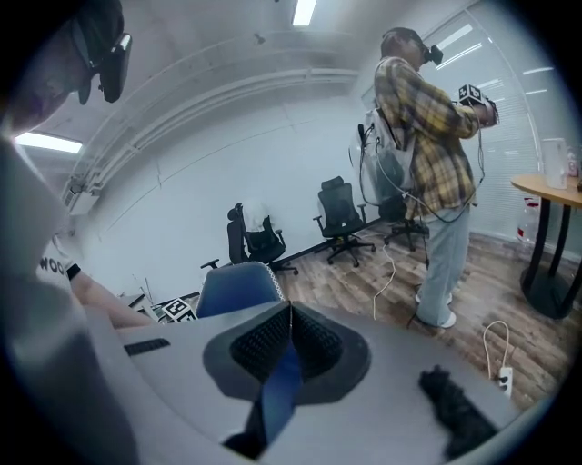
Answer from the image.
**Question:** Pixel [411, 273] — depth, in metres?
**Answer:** 1.0 m.

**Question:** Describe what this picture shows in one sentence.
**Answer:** A wide fisheye view shows an indoor room with a person standing and wearing head-mounted gear and holding a device with cables, several office chairs along a white wall, a round table at the right, and dark gripper jaws over a grey surface in front.

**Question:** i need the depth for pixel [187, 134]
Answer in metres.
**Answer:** 1.7 m.

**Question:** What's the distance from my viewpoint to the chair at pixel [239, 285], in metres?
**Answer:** 0.4 m.

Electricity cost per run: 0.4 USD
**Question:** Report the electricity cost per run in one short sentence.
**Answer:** The electricity cost per run is 0.4 USD.

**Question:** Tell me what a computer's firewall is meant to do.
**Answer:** Block unwanted network traffic

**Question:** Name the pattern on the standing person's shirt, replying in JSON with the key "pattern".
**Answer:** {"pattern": "plaid"}

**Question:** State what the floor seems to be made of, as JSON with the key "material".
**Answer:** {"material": "wood or wood-look planks"}

